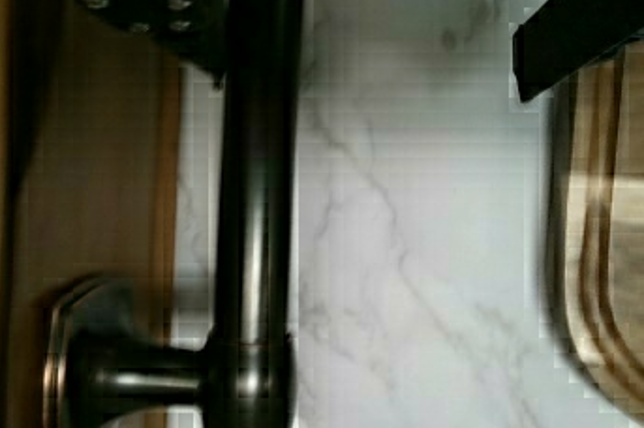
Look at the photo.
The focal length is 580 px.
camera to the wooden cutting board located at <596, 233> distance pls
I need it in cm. 20.4 cm
